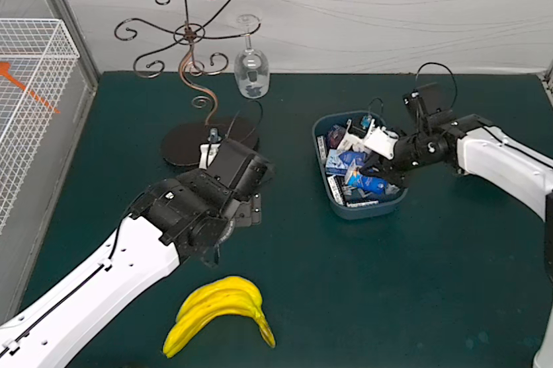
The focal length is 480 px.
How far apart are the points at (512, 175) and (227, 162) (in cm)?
34.9
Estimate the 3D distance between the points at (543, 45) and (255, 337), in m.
0.96
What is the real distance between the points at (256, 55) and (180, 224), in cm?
49.2
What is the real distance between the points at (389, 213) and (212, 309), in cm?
38.6
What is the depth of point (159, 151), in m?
1.08
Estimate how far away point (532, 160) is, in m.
0.60
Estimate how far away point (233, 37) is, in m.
0.85
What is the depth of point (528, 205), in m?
0.59
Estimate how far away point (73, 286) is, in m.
0.45
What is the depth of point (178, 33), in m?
0.87
